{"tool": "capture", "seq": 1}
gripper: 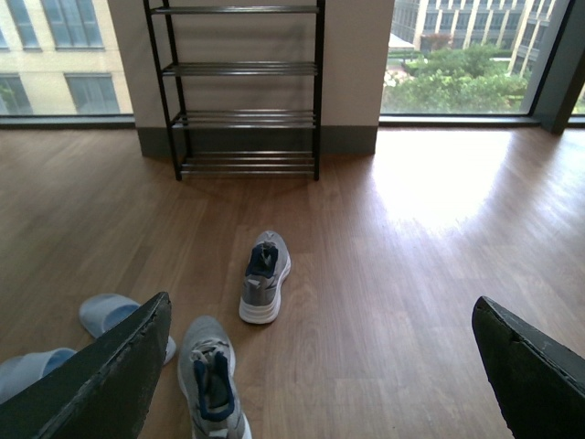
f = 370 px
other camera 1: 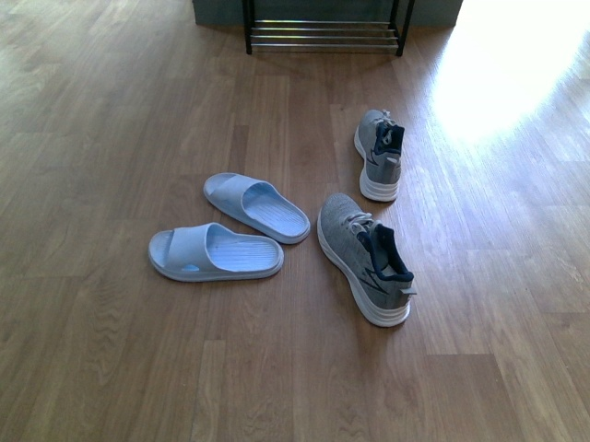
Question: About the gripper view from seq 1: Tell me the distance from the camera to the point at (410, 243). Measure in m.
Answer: 0.971 m

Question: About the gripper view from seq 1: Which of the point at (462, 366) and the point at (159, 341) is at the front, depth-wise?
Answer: the point at (159, 341)

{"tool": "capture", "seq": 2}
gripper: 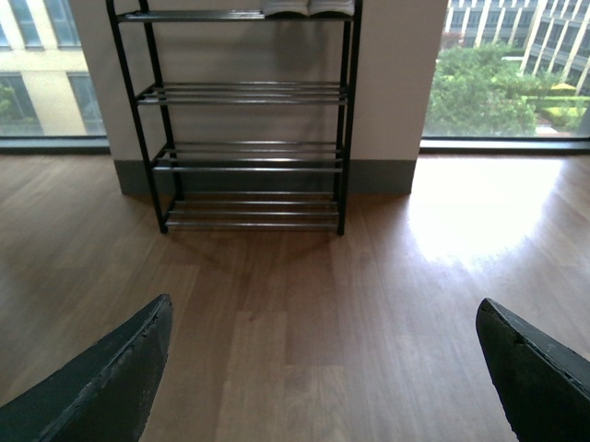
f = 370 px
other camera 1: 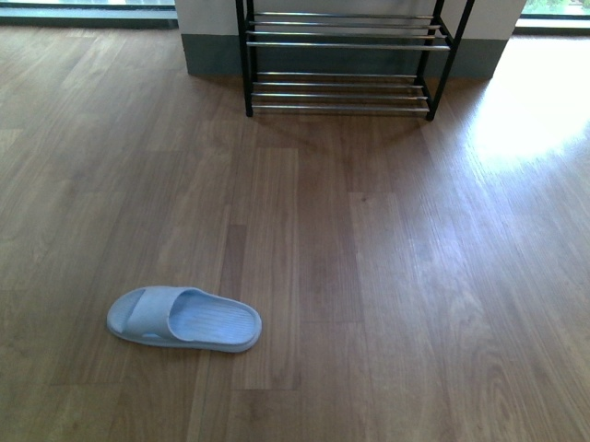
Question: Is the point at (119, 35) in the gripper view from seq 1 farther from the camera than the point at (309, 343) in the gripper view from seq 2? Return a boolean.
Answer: true

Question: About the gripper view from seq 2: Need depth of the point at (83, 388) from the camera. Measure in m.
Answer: 0.064 m

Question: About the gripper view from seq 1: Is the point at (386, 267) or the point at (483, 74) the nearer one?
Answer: the point at (386, 267)

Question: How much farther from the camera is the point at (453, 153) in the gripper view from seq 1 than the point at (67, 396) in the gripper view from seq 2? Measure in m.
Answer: 1.444 m

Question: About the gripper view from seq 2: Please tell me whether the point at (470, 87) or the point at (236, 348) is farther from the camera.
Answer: the point at (470, 87)

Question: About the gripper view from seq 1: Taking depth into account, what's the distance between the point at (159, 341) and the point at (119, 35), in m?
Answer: 1.346 m

